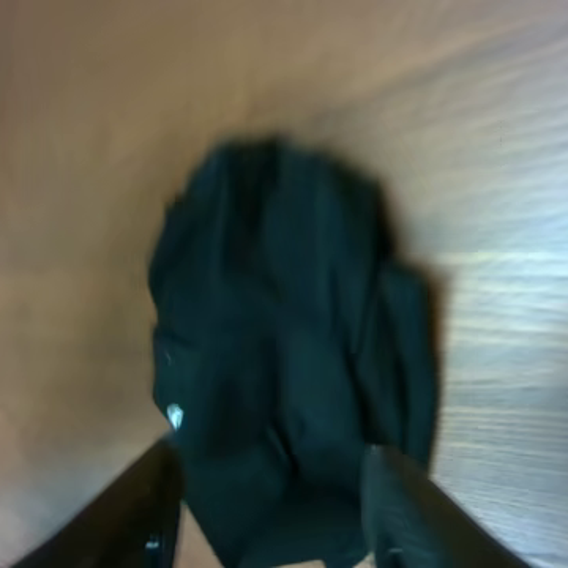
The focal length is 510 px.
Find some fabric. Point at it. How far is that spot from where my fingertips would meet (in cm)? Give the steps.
Where the fingertips would meet: at (270, 469), depth ≈ 9.5 cm
Fabric: at (295, 381), depth ≈ 30.3 cm
Ahead = object depth - fingertip depth = 30.3 - 9.5 = 20.8 cm
Right of the fingertips ≈ 1.5 cm
Down from the fingertips ≈ 2.4 cm
Total distance = sqrt(ahead^2 + right^2 + down^2) = sqrt(20.8^2 + 1.5^2 + 2.4^2) = 21.0 cm
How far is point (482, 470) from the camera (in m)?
0.295
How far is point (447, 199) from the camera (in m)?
0.303
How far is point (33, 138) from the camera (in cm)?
55.5
